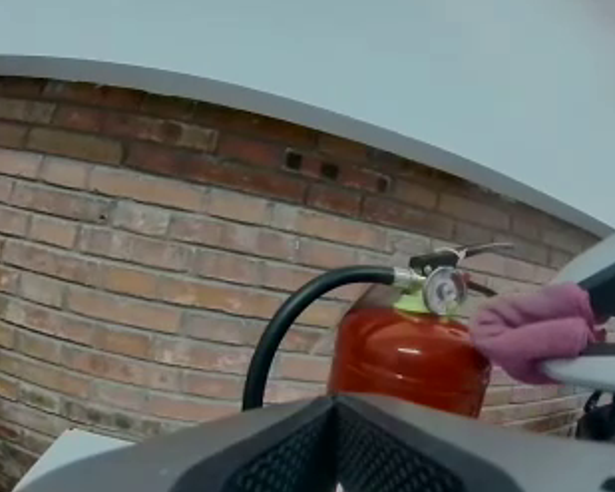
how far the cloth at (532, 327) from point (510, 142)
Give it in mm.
551 millimeters
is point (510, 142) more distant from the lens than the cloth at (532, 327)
Yep
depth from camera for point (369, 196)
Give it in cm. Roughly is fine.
62 centimeters
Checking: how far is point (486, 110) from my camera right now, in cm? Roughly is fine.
51 centimeters
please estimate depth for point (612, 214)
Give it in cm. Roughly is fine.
60 centimeters
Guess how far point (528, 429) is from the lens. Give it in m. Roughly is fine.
0.72 meters
